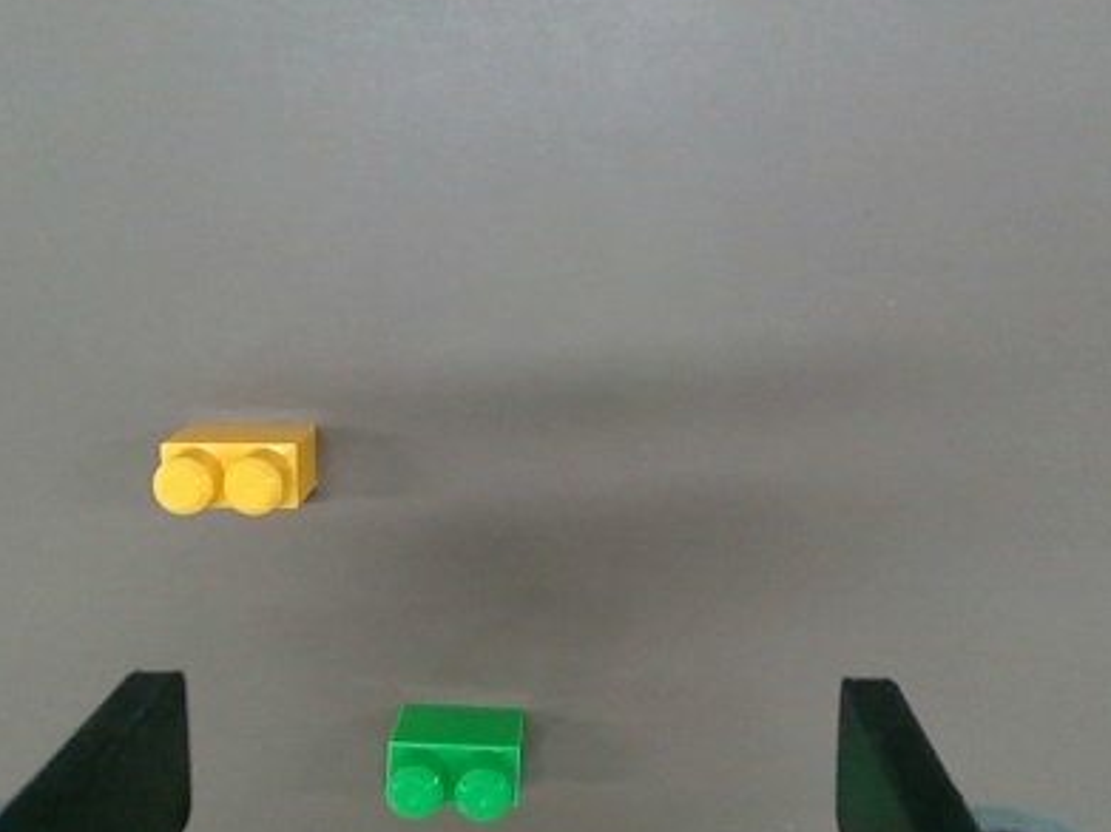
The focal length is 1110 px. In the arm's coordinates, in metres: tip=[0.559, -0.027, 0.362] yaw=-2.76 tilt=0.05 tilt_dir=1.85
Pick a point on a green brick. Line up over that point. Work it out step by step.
Green brick: at (458, 762)
Where the gripper would land: (571, 304)
Offset right in the image: about -0.058 m
Offset up in the image: about -0.209 m
Image right, in the arm's axes = (cos(yaw), sin(yaw)) = (cos(-2.76), sin(-2.76)) = (-0.928, -0.372)
Image up, in the arm's axes = (-sin(yaw), cos(yaw)) = (0.372, -0.928)
Move = offset right * image right + offset up * image up = -0.058 * (-0.928, -0.372) + (-0.209) * (0.372, -0.928) = (-0.024, 0.216) m
Target = tip + move = (0.559, -0.027) + (-0.024, 0.216) = (0.535, 0.189) m
Length of the move = sqrt((-0.024)^2 + 0.216^2) = 0.217 m
Lined up before moving (within 0.02 m)? 0.217 >= 0.02, so no
